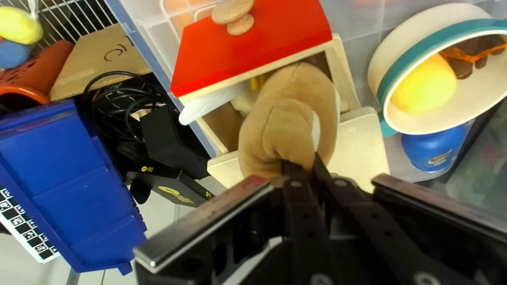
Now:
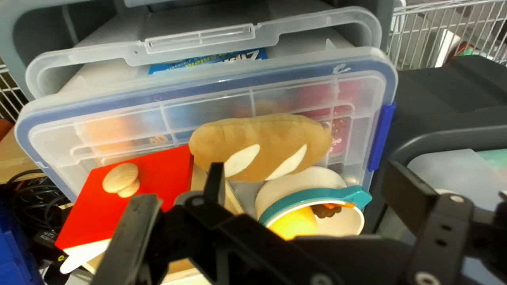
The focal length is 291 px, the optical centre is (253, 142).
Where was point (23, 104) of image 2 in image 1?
[79, 20]
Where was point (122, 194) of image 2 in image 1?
[234, 28]
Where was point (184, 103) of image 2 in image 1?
out of view
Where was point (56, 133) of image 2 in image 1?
out of view
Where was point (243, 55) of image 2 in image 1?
out of view
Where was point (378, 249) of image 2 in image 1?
on the gripper
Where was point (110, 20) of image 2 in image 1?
out of view
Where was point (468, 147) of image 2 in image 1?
out of view
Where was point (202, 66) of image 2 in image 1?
out of view
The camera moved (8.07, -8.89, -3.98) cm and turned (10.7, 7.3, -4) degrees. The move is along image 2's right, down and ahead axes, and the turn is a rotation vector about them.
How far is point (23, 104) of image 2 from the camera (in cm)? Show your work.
Match in image 1: (79, 20)
Lens distortion: small
With the camera's turn undone = (79, 20) rotated by (-10.7, -7.3, 4) degrees = (46, 59)
Shift in y = 59 - 104 = -45 px
Pixels from centre = 59 - 142 = -83 px
Depth = (focal length * move down - pixels from centre * move ahead) / shift = (291 * (-8.89) - (-83) * (-3.98)) / (-45) = (-2586.99 - 330.34) / (-45) = -2917.33 / (-45) = 64.8 cm
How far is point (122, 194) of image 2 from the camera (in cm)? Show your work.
Match in image 1: (234, 28)
Lens distortion: small
With the camera's turn undone = (234, 28) rotated by (-10.7, -7.3, 4) degrees = (204, 84)
Shift in y = 84 - 194 = -110 px
Pixels from centre = 84 - 142 = -58 px
Depth = (focal length * move down - pixels from centre * move ahead) / shift = (291 * (-8.89) - (-58) * (-3.98)) / (-110) = (-2586.99 - 230.84) / (-110) = -2817.83 / (-110) = 25.6 cm
